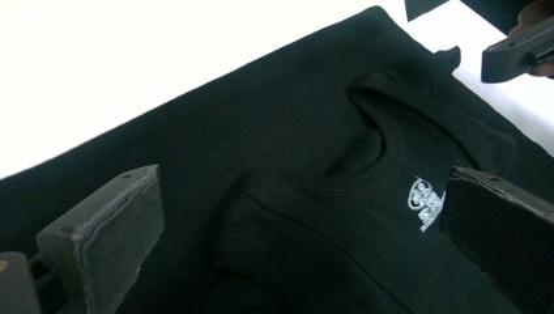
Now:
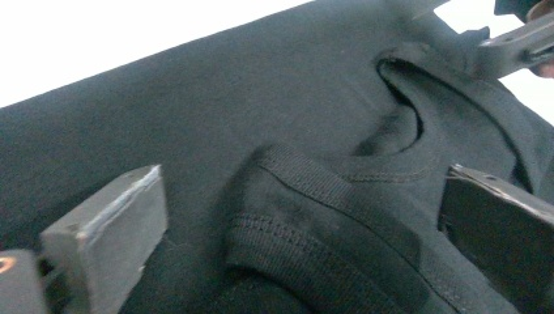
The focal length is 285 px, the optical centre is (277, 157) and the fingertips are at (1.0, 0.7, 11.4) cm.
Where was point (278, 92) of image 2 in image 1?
[260, 126]
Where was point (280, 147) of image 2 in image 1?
[258, 173]
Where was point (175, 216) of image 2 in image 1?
[175, 232]
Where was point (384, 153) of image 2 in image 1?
[348, 173]
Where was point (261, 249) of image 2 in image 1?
[238, 254]
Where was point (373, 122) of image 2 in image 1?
[343, 145]
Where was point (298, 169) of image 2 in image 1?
[271, 191]
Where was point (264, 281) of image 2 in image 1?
[241, 278]
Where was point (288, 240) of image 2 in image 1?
[257, 246]
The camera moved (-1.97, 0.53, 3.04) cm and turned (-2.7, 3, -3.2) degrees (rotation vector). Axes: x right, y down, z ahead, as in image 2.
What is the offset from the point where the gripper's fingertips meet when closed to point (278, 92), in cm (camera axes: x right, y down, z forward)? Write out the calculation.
Match in image 1: (260, 126)
Lens distortion: small
Without the rotation = (260, 126) rotated by (2.7, -3, 3.2) degrees = (247, 111)
Shift in x = 247 - 278 = -31 px
Pixels from centre = 247 - 277 = -30 px
Depth = (focal length · move right - pixels from centre · move ahead) / shift = (285 · (-1.97) - (-30) · 3.04) / (-31) = (-561.45 - (-91.2)) / (-31) = -470.25 / (-31) = 15.2 cm
Right of the camera = (x - centre x) · depth / focal length = (278 - 277) · 15.2 / 285 = 0.1 cm
Down from the camera = (y - centre y) · depth / focal length = (92 - 157) · 15.2 / 285 = -3.5 cm
From the fingertips = (right, down, depth) - fingertips = (0.1, -3.5, 15.2) - (1.0, 0.7, 11.4) = (-0.9, -4.2, 3.8) cm
Would closing now pinch that exact spot? no
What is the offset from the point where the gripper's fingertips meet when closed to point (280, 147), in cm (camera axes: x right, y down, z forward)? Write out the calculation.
Match in image 1: (258, 173)
Lens distortion: small
Without the rotation = (258, 173) rotated by (2.7, -3, 3.2) degrees = (242, 158)
Shift in x = 242 - 280 = -38 px
Pixels from centre = 242 - 277 = -35 px
Depth = (focal length · move right - pixels from centre · move ahead) / shift = (285 · (-1.97) - (-35) · 3.04) / (-38) = (-561.45 - (-106.4)) / (-38) = -455.05 / (-38) = 12.0 cm
Right of the camera = (x - centre x) · depth / focal length = (280 - 277) · 12.0 / 285 = 0.1 cm
Down from the camera = (y - centre y) · depth / focal length = (147 - 157) · 12.0 / 285 = -0.4 cm
From the fingertips = (right, down, depth) - fingertips = (0.1, -0.4, 12.0) - (1.0, 0.7, 11.4) = (-0.9, -1.1, 0.6) cm
Would closing now pinch that exact spot? maybe
